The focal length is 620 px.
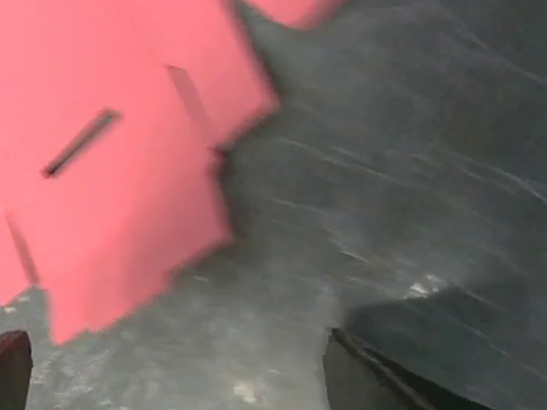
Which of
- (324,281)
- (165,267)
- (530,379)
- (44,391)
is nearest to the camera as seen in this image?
(530,379)

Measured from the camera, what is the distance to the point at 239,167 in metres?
0.162

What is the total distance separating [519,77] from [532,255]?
35 millimetres

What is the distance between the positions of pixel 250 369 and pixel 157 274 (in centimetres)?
3.9

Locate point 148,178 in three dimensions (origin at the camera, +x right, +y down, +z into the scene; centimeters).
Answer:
(-3.6, -0.8, 17.6)

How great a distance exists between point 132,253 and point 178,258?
0.017 m

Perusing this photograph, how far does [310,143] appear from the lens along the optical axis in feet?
0.498

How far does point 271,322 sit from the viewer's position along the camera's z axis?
164 mm

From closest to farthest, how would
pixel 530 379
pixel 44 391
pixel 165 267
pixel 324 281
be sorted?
pixel 530 379 → pixel 324 281 → pixel 165 267 → pixel 44 391

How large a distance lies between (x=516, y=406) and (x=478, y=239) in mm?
37

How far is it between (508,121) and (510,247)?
0.083 feet

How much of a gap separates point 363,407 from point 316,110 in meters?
0.069

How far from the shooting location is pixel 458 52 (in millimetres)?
134

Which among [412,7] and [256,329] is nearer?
[412,7]

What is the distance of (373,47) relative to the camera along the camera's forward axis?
0.142 m

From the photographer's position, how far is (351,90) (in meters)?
0.146

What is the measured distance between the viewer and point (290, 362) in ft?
0.533

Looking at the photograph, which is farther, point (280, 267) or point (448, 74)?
point (280, 267)

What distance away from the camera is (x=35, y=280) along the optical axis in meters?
0.207

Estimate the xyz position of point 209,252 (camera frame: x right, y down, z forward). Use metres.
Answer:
(-0.018, 0.013, 0.170)

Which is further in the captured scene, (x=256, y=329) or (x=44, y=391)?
(x=44, y=391)

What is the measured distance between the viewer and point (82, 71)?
0.182 metres

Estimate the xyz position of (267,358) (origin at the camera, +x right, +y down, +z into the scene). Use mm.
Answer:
(-1, 42, 166)
